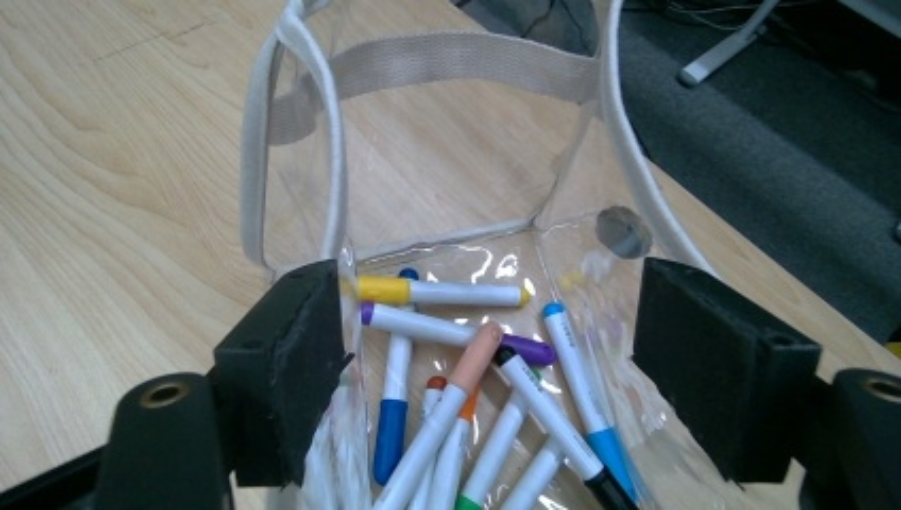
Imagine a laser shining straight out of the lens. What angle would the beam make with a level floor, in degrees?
62

